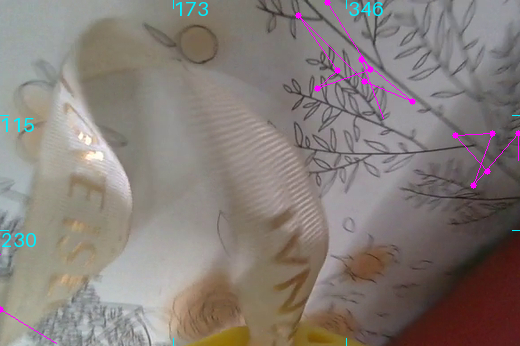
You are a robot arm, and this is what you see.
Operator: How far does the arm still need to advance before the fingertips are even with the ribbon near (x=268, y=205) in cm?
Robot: 2
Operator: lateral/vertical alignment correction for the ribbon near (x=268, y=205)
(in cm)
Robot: left 0; up 3
